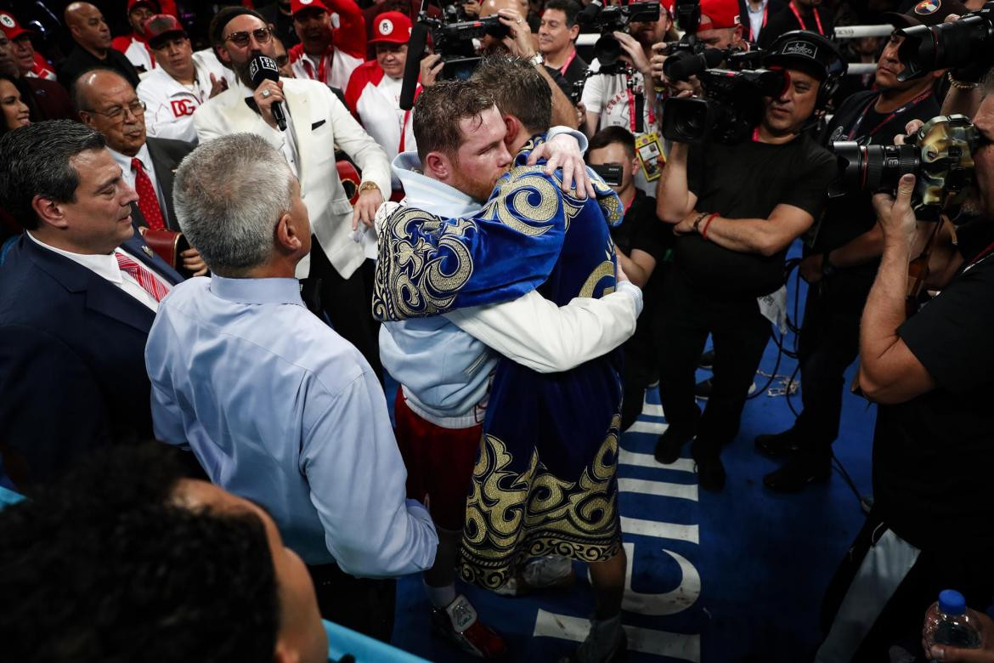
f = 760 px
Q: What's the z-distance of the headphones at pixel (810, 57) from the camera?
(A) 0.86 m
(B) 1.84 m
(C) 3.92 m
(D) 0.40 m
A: B
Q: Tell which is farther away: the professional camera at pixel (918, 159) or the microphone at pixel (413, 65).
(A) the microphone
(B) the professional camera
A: A
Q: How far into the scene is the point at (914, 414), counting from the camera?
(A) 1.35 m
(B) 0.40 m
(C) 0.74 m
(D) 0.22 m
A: A
